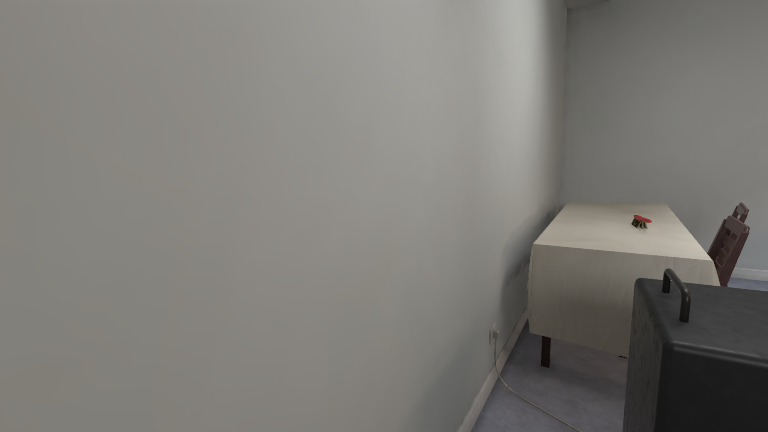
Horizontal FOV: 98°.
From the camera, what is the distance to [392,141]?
2.844 feet

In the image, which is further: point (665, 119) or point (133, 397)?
point (665, 119)

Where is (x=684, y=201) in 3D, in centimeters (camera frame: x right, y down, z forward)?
(292.5, -14.1, 326.0)

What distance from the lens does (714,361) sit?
0.702m

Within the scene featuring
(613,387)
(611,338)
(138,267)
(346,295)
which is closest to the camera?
(138,267)

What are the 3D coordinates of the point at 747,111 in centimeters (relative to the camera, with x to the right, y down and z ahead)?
(318.4, -91.5, 293.3)

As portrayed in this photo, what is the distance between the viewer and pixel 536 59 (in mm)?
2346

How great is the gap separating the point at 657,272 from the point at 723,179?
253.5 centimetres

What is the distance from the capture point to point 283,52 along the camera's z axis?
569 mm

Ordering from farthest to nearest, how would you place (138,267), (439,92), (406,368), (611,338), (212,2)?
(611,338), (439,92), (406,368), (212,2), (138,267)

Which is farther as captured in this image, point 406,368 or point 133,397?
point 406,368

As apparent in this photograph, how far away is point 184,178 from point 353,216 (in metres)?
0.365

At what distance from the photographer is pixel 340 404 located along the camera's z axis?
0.749 meters

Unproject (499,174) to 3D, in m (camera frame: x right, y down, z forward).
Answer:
(0.594, -0.213, 1.722)

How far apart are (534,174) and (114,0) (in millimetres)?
2580

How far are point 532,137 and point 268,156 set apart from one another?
2.256m

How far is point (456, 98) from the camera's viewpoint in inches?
47.28

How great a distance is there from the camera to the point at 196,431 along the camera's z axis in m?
0.480

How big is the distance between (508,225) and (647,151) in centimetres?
248.6

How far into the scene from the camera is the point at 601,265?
64.00 inches

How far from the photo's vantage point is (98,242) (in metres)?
0.376

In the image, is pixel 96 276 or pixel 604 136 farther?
pixel 604 136

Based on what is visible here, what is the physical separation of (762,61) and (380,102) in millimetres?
3940
